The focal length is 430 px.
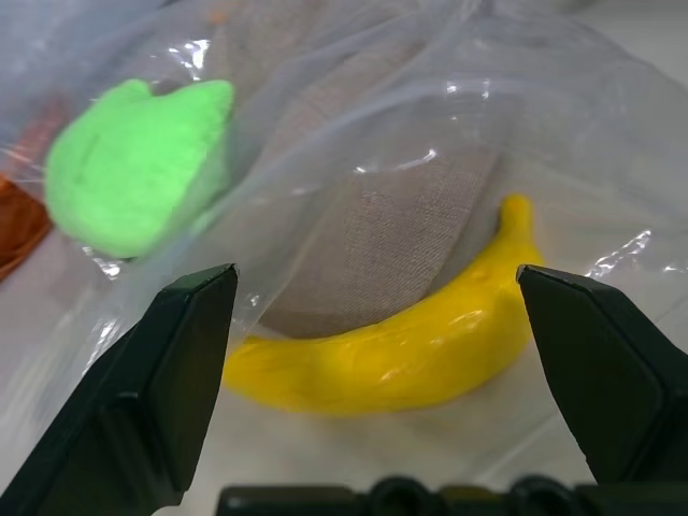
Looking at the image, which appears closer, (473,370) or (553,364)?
(553,364)

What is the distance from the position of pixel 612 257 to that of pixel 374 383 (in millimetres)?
87

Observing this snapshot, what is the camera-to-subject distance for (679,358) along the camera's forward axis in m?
0.063

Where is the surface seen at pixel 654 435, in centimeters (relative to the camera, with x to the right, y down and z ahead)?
(4.6, 2.6, 6.2)

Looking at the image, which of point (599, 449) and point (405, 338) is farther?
point (405, 338)

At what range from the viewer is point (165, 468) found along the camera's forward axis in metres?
0.066

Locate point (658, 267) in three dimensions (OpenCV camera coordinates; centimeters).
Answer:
(9.6, 0.2, 12.7)

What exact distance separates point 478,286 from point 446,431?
0.046 meters

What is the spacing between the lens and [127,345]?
2.58 inches

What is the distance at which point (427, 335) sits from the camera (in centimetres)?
12.4

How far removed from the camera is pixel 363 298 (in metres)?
0.146

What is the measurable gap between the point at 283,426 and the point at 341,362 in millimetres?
43

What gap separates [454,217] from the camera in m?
0.151

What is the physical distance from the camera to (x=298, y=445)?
0.147m

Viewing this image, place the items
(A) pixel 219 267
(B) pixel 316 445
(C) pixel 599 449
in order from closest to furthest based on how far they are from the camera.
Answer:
(C) pixel 599 449 → (A) pixel 219 267 → (B) pixel 316 445

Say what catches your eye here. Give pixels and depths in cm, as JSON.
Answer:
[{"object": "banana", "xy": [409, 340], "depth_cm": 12.5}, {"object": "beige cap", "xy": [376, 230], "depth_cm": 15.3}]

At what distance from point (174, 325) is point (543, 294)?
7.6cm

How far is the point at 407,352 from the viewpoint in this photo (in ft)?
0.408
